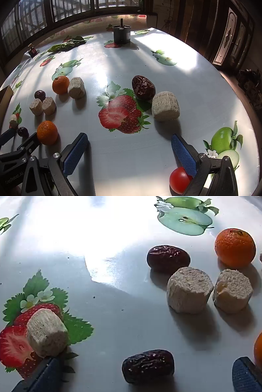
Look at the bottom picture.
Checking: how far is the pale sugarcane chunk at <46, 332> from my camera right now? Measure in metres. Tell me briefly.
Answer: The camera sees the pale sugarcane chunk at <46, 332> at a depth of 0.099 m.
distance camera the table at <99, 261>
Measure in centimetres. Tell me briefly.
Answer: Seen from the camera, the table at <99, 261> lies at a depth of 16.2 cm.
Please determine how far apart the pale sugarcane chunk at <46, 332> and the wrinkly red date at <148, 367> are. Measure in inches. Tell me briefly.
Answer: The pale sugarcane chunk at <46, 332> and the wrinkly red date at <148, 367> are 2.2 in apart.
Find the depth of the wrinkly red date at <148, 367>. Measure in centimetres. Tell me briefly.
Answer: From the lens, the wrinkly red date at <148, 367> is about 9.6 cm away.
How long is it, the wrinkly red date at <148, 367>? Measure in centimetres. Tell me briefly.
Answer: The estimated length of the wrinkly red date at <148, 367> is 2.7 cm.
